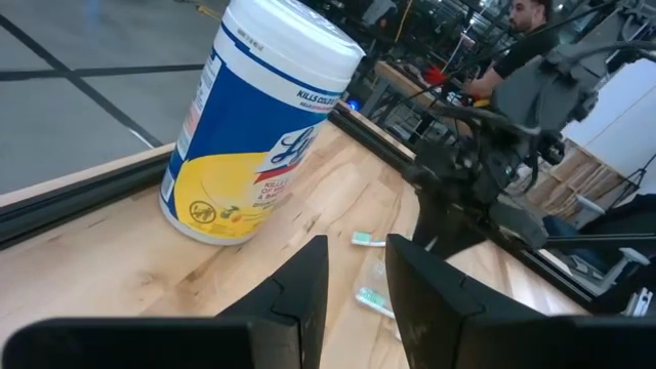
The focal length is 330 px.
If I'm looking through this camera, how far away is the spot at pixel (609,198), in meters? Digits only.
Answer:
4.444
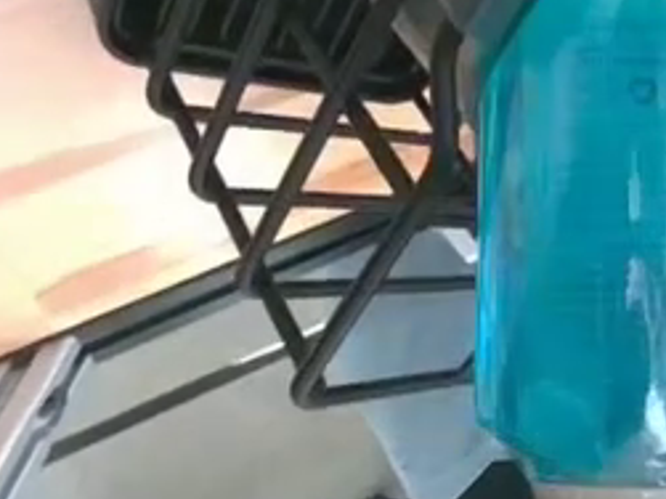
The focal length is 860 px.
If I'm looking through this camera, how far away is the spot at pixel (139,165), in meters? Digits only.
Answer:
0.231
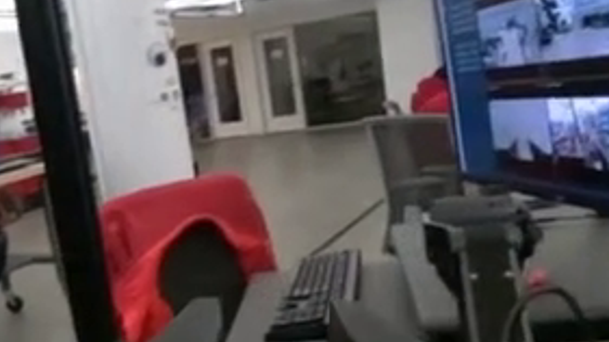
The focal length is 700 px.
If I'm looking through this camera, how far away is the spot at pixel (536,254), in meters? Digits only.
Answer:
1.302
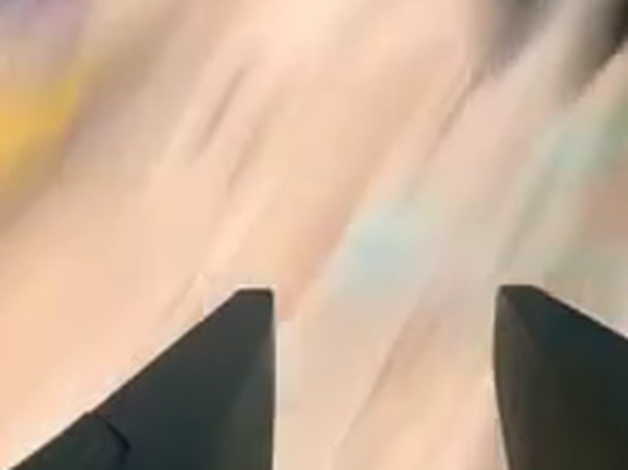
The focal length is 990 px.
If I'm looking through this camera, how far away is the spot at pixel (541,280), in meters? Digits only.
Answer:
0.463
